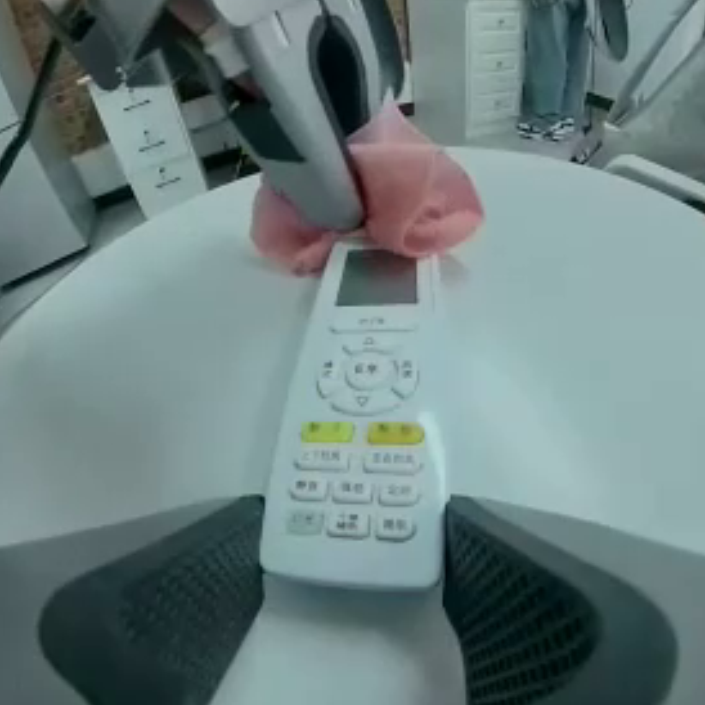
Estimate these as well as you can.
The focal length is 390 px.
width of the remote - 4.8 cm
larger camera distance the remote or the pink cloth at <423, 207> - the pink cloth
